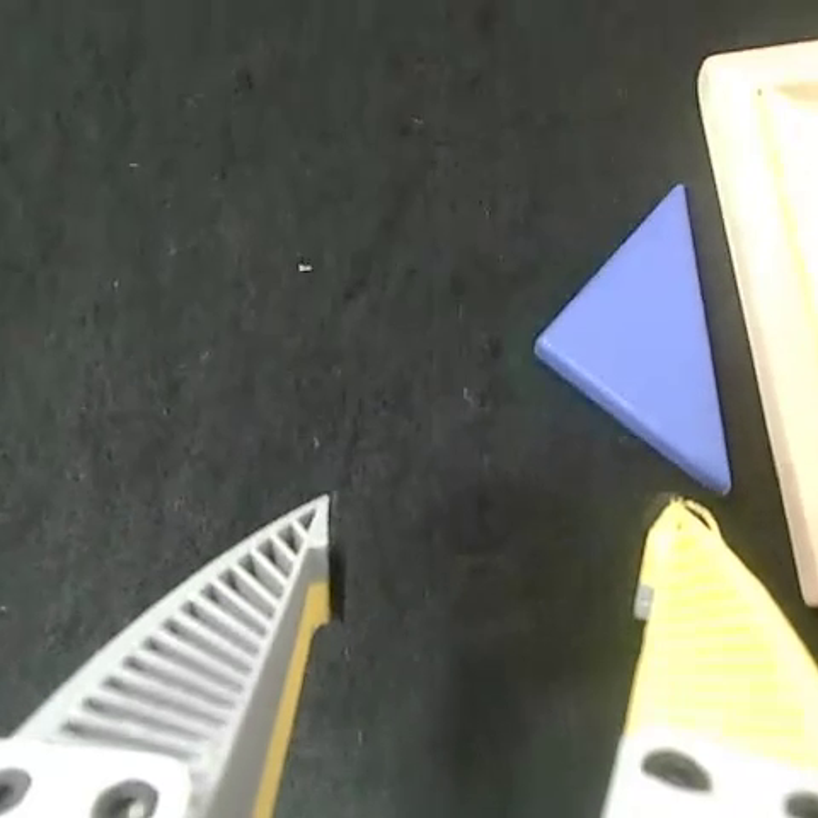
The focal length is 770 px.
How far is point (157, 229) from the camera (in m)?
0.187
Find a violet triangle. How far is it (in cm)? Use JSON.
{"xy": [645, 351], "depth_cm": 15.7}
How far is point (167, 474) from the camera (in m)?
0.170
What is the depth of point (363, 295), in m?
0.175
